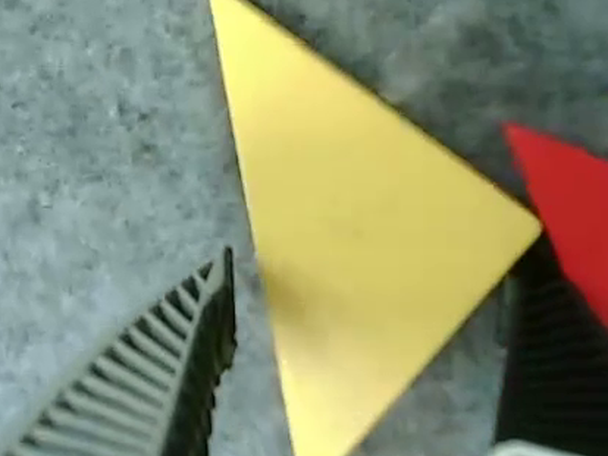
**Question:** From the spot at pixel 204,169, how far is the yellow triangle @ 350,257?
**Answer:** ~0.032 meters

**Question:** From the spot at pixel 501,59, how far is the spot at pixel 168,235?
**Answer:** ~0.069 meters

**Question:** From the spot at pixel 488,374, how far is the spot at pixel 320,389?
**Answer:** ~0.031 meters

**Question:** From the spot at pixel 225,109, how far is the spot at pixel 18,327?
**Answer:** ~0.066 meters

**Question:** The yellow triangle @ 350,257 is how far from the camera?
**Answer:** ~0.118 meters

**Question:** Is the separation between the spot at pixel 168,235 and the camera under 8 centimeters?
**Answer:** no

